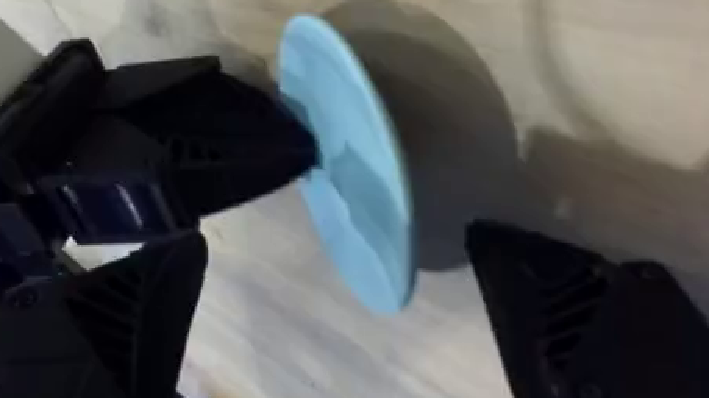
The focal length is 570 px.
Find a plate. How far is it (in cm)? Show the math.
Location: (355, 177)
Endpoints: (312, 16), (387, 313)
Size in pixels = √((387 - 312)² + (313 - 16)²) = 306 px
Physical size ≈ 10.7 cm
Depth = focal length × physical size / size in pixels = 570 × 10.7 / 306 = 19.9 cm
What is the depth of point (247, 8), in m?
0.256
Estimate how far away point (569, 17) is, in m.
0.162
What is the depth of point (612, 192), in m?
0.174
